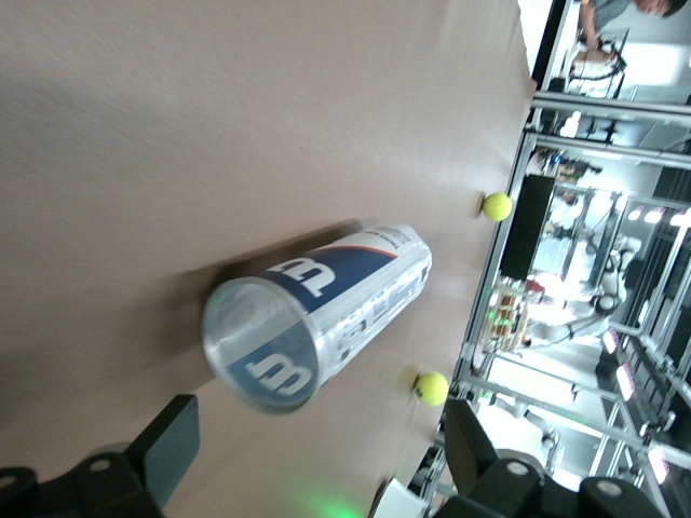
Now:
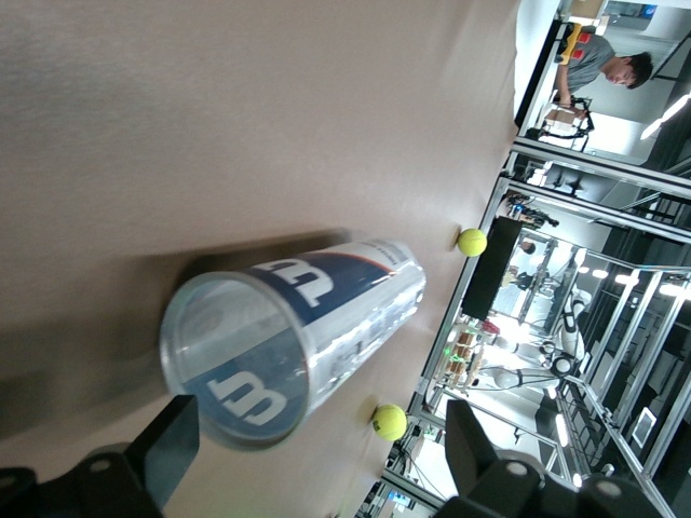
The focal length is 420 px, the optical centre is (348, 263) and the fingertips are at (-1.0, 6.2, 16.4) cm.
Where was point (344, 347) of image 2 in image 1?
[348, 326]
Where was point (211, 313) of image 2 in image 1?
[244, 308]
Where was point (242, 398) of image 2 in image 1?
[275, 375]
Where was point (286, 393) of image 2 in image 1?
[311, 367]
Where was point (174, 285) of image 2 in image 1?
[207, 291]
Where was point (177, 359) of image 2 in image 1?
[220, 348]
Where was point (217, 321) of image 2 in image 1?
[250, 313]
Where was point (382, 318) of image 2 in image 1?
[386, 298]
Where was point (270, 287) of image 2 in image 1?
[279, 286]
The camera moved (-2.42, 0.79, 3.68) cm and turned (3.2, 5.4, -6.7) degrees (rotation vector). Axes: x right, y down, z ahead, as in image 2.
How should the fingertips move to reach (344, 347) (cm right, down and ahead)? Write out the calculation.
Same point in image 1: (348, 326)
Lens distortion: small
Without the rotation = (348, 326) rotated by (-3.2, -5.4, 6.7) degrees = (299, 348)
Disparity in x = 299 - 344 = -45 px
Pixels from centre = 299 - 348 = -49 px
Depth = (focal length × move right - pixels from centre × move ahead) / disparity = (420 × (-2.42) - (-49) × 3.68) / (-45) = (-1016.4 - (-180.32)) / (-45) = -836.08 / (-45) = 18.6 cm
Right of the camera = (x - centre x) × depth / focal length = (344 - 348) × 18.6 / 420 = -0.2 cm
Down from the camera = (y - centre y) × depth / focal length = (347 - 263) × 18.6 / 420 = 3.7 cm
From the fingertips = (right, down, depth) - fingertips = (-0.2, 3.7, 18.6) - (-1.0, 6.2, 16.4) = (0.8, -2.5, 2.2) cm
Would closing now pinch that exact spot? no
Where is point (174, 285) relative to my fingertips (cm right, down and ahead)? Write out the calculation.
Same point in image 1: (207, 291)
Lens distortion: small
Without the rotation = (207, 291) rotated by (-3.2, -5.4, 6.7) degrees = (157, 296)
Disparity in x = 157 - 174 = -17 px
Pixels from centre = 157 - 348 = -191 px
Depth = (focal length × move right - pixels from centre × move ahead) / disparity = (420 × (-2.42) - (-191) × 3.68) / (-17) = (-1016.4 - (-702.88)) / (-17) = -313.52 / (-17) = 18.4 cm
Right of the camera = (x - centre x) × depth / focal length = (174 - 348) × 18.4 / 420 = -7.6 cm
Down from the camera = (y - centre y) × depth / focal length = (285 - 263) × 18.4 / 420 = 1.0 cm
From the fingertips = (right, down, depth) - fingertips = (-7.6, 1.0, 18.4) - (-1.0, 6.2, 16.4) = (-6.6, -5.2, 2.0) cm
Would closing now pinch that exact spot? no
